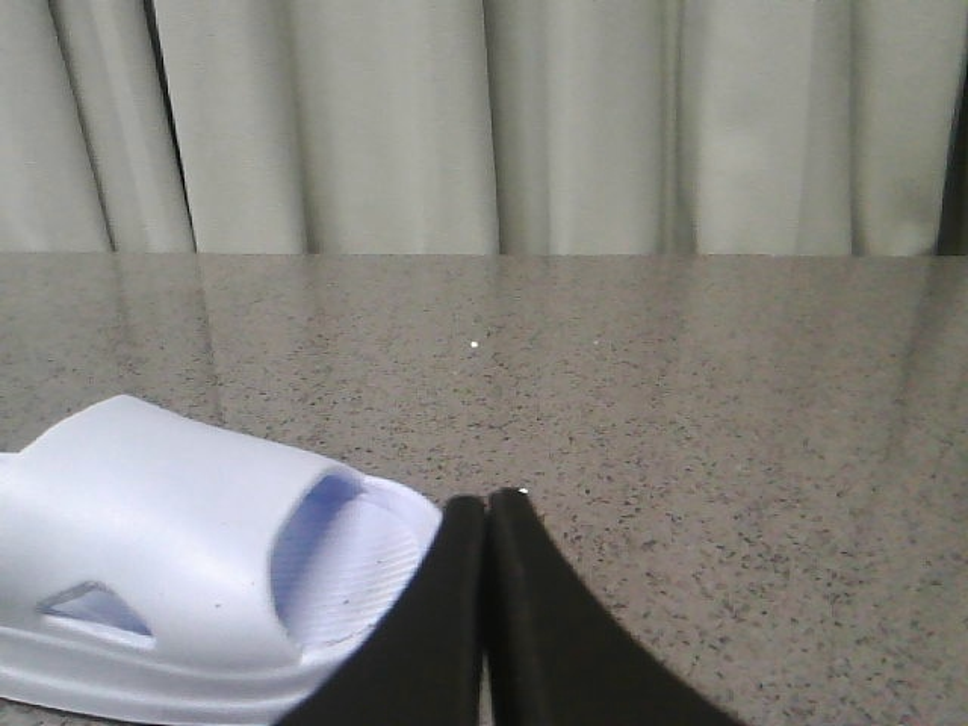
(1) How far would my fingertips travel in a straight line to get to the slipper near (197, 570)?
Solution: 11.6 centimeters.
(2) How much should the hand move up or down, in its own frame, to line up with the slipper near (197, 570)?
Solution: Down: 5.4 centimeters.
